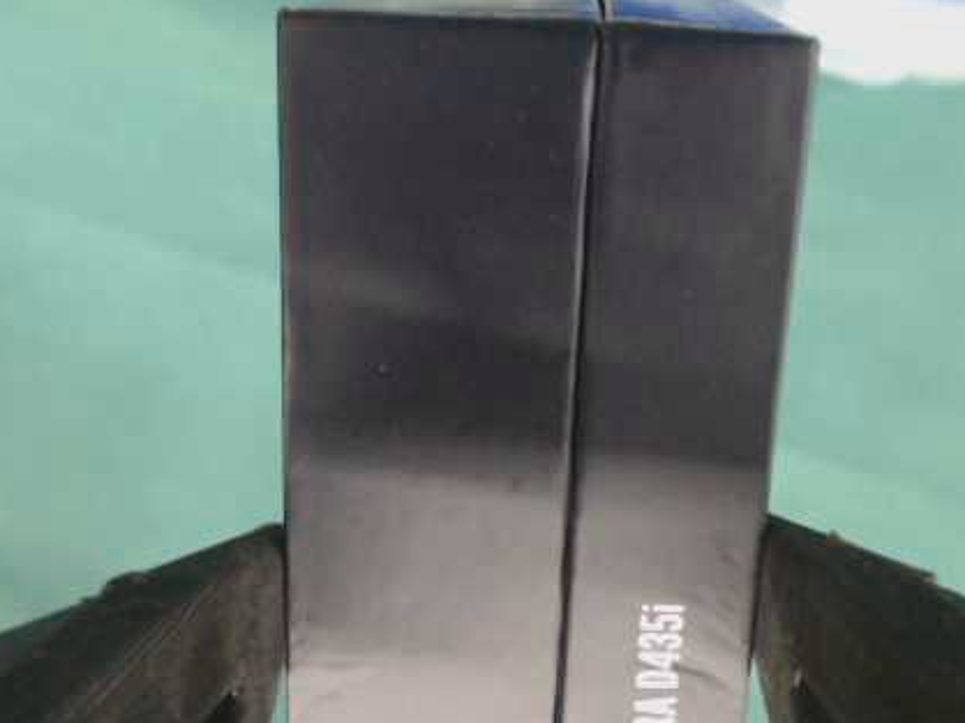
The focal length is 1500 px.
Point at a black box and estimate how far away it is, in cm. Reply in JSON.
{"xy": [435, 105], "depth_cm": 13.3}
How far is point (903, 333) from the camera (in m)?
0.496
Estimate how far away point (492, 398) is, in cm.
14.2
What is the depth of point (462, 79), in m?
0.132
